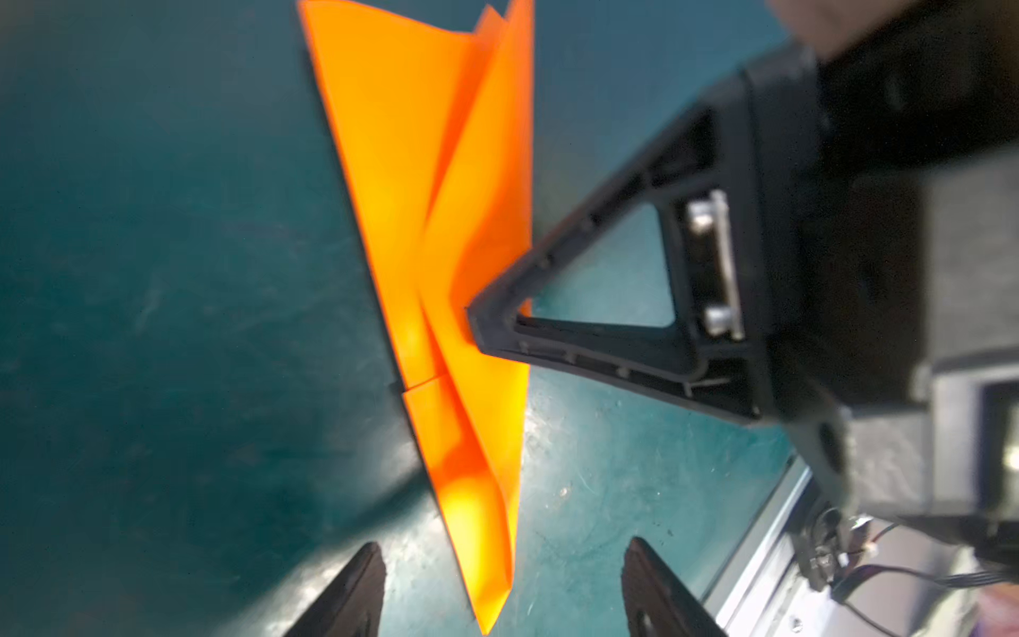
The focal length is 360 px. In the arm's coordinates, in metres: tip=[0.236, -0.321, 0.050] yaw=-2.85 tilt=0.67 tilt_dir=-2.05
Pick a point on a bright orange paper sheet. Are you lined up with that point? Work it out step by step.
Bright orange paper sheet: at (426, 91)
Going straight down, the gripper lands at: (448, 491)
Error right in the picture ≈ -0.010 m
Error up in the picture ≈ 0.127 m
Picture right, in the arm's axes = (cos(yaw), sin(yaw)) = (cos(-2.85), sin(-2.85)) = (-0.958, -0.287)
Picture up, in the arm's axes = (-sin(yaw), cos(yaw)) = (0.287, -0.958)
Move = error right * picture right + error up * picture up = -0.010 * (-0.958, -0.287) + 0.127 * (0.287, -0.958) = (0.046, -0.119) m
Goal = tip + move = (0.236, -0.321) + (0.046, -0.119) = (0.282, -0.440) m
Length of the move = sqrt(0.046^2 + (-0.119)^2) = 0.128 m
Lined up (within 0.02 m)? 0.128 >= 0.02, so no
